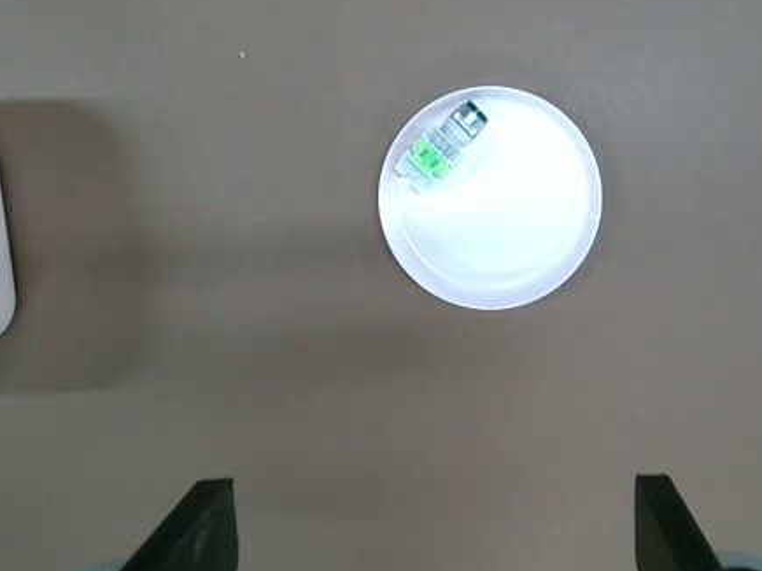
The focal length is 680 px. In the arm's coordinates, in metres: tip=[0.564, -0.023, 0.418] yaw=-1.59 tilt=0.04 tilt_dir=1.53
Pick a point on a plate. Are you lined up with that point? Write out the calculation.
Plate: at (489, 240)
Where the gripper would land: (485, 256)
Gap right in the image ≈ 0.004 m
Gap up in the image ≈ 0.013 m
Image right, in the arm's axes = (cos(yaw), sin(yaw)) = (cos(-1.59), sin(-1.59)) = (-0.019, -1.000)
Image up, in the arm's axes = (-sin(yaw), cos(yaw)) = (1.000, -0.019)
Move = gap right × image right + gap up × image up = 0.004 × (-0.019, -1.000) + 0.013 × (1.000, -0.019) = (0.013, -0.004) m
New position = tip + move = (0.564, -0.023) + (0.013, -0.004) = (0.577, -0.027) m
Distance to move = √(0.013² + (-0.004)²) = 0.014 m
Lined up (within 0.02 m)? 0.014 < 0.02, so yes
